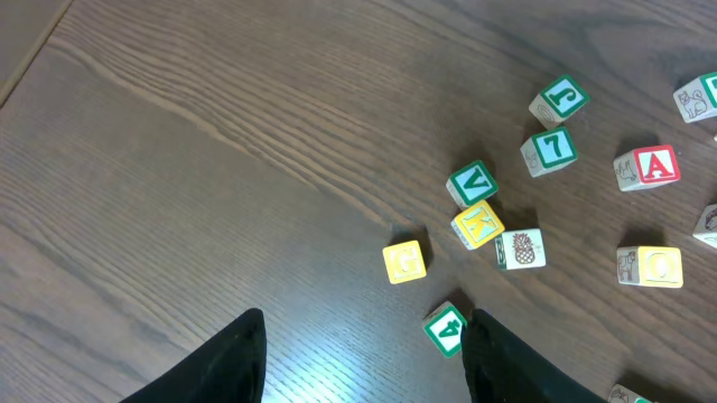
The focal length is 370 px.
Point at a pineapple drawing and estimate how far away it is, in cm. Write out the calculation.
Pixel: (520, 249)
Endpoints: (519, 234), (527, 263)
Size in pixels = √((527 - 519)² + (263 - 234)²) = 30 px
Physical size ≈ 2.3 cm
Distance from the camera = focal length · physical size / size in pixels = 370 · 2.3 / 30 = 28.4 cm
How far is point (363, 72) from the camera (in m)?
0.362
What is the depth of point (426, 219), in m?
0.329
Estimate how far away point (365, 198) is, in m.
0.340
